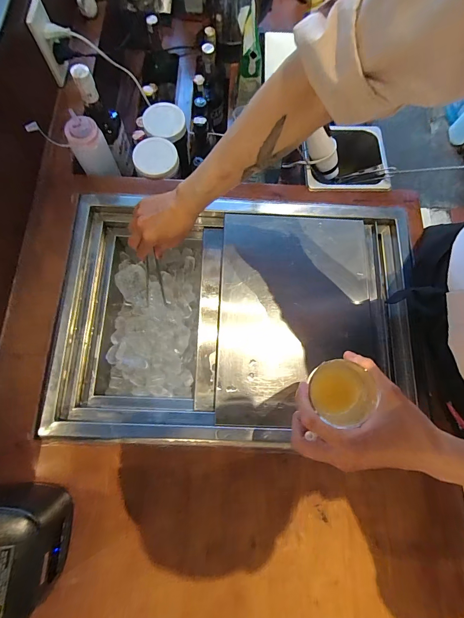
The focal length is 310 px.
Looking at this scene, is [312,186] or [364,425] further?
[312,186]

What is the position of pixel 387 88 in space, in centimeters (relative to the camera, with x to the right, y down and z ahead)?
(13.1, -18.6, 26.0)

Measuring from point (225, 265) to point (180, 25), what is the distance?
78.8 centimetres

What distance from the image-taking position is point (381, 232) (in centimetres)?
61.3

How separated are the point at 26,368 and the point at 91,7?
785 mm

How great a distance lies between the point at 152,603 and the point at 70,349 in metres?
0.396

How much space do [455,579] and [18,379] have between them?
741mm

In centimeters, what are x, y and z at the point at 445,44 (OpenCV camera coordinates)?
(14.7, -18.2, 21.2)

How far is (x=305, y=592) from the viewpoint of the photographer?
448 millimetres

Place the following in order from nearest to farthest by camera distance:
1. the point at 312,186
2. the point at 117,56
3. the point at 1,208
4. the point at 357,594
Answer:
the point at 357,594, the point at 312,186, the point at 1,208, the point at 117,56

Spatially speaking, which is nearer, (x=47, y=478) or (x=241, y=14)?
(x=47, y=478)

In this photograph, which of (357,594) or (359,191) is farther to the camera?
(359,191)

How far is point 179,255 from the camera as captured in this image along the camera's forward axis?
2.181 ft

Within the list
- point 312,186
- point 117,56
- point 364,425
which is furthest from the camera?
point 117,56

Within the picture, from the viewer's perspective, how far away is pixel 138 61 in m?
0.828

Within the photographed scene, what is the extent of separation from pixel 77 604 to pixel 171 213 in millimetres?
581

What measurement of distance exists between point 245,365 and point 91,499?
12.45 inches

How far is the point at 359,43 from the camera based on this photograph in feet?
0.806

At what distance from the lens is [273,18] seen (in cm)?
98.8

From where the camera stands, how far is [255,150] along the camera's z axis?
0.384 meters

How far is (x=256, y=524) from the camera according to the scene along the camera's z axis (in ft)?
1.533

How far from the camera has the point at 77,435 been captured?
0.483m

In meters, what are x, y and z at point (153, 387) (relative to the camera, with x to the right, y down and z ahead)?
(-0.153, 0.151, 0.595)
